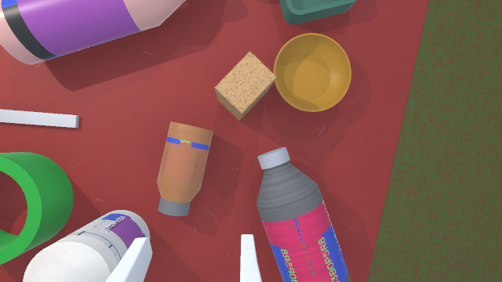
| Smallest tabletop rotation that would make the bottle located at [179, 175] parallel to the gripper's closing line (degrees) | 76 |
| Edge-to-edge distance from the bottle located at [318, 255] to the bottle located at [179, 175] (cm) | 5.0 |
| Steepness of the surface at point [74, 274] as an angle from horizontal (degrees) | 57 |
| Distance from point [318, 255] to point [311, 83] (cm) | 17.7 |
